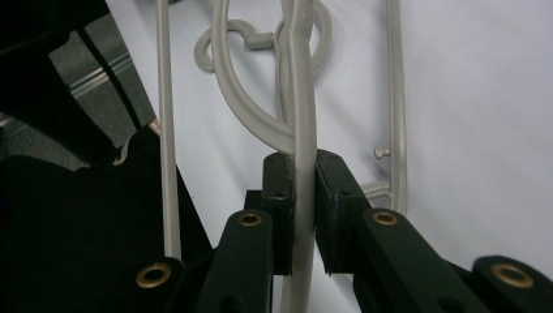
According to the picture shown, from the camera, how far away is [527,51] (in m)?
0.217

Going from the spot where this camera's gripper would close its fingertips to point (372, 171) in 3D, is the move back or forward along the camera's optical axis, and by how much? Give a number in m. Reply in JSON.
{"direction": "forward", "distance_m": 0.090}

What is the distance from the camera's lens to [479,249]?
0.170 m

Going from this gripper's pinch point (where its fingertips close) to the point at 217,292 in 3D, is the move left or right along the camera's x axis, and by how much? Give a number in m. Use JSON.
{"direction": "left", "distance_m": 0.019}

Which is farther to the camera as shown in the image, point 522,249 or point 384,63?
point 384,63

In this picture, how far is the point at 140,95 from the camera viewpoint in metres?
1.084

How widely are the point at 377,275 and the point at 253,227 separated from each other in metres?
0.029

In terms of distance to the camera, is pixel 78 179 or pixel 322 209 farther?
pixel 78 179

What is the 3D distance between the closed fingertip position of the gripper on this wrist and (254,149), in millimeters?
118

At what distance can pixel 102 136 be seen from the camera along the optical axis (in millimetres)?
494

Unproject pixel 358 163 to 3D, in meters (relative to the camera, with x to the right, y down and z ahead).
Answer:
(0.060, 0.005, 0.207)

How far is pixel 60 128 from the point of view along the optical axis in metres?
0.426

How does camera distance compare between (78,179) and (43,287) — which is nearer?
(43,287)

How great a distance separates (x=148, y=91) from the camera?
27.3cm

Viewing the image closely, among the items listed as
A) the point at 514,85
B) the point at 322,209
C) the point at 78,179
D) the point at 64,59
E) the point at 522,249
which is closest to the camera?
the point at 322,209

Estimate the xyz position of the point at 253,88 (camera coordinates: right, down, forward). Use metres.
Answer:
(-0.020, -0.061, 0.252)

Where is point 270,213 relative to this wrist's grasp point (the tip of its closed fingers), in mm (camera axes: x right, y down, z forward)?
(-10, 9, -35)

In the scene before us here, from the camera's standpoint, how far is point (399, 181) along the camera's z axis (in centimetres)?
17.7

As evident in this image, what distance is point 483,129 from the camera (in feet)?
0.654

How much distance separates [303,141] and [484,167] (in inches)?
6.40

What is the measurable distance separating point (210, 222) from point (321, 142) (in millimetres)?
102

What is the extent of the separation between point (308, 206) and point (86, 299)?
8.70 inches

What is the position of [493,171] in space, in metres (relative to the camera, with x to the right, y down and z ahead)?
(0.145, 0.010, 0.187)

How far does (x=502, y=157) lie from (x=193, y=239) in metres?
0.230

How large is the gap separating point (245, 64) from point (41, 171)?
9.63 inches

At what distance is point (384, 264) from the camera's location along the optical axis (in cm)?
5.7

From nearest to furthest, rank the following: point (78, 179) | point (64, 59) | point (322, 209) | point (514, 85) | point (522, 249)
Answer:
point (322, 209)
point (522, 249)
point (514, 85)
point (78, 179)
point (64, 59)
